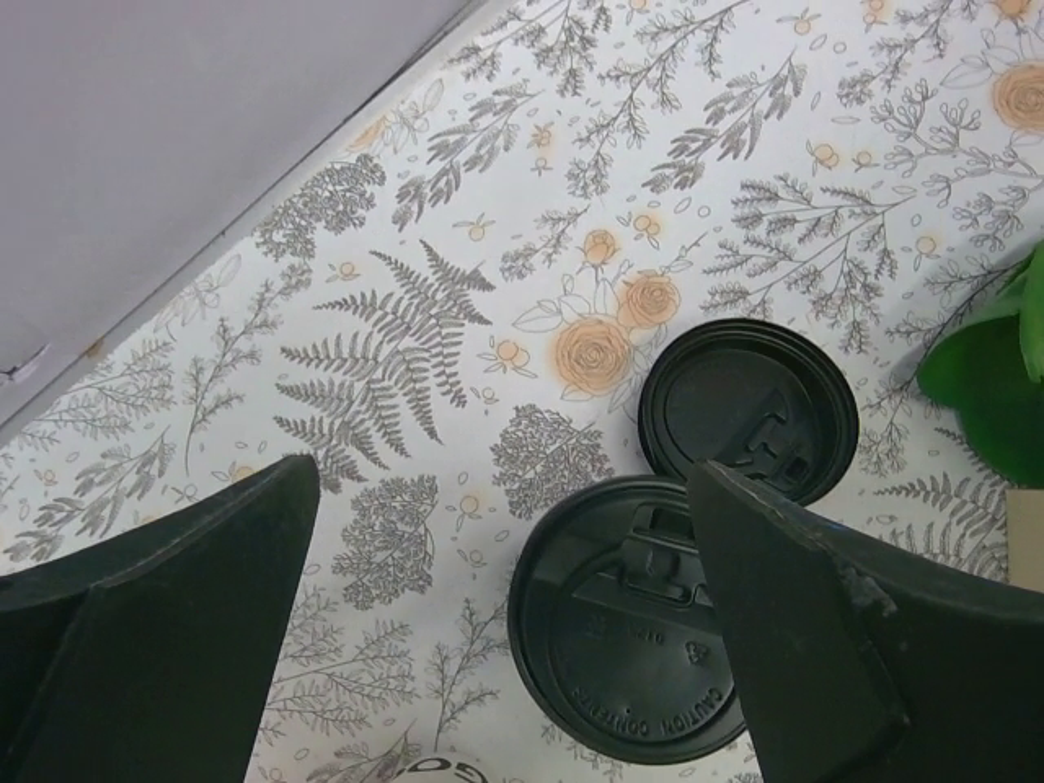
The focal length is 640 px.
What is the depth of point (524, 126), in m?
0.351
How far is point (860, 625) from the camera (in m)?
0.079
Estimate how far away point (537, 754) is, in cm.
30.4
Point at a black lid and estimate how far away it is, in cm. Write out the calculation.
Location: (741, 392)
Edges: (645, 384), (857, 428)
Span in pixels = sqrt((857 - 645)**2 + (428 - 384)**2) = 217 px
Physical span ~ 9.2 cm
Distance from the camera = focal length * physical span / span in pixels = 640 * 9.2 / 217 = 27.1 cm
